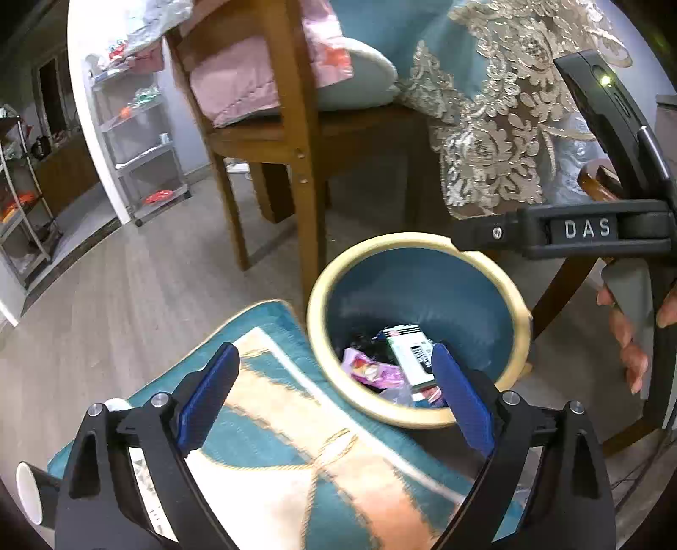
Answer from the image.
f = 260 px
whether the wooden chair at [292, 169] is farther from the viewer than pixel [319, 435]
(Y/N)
Y

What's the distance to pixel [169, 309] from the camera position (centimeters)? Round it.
About 64 centimeters.

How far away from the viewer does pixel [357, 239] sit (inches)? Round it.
I'd estimate 31 inches.

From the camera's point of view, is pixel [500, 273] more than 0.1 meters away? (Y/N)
Y

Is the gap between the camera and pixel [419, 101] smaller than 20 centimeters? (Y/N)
N

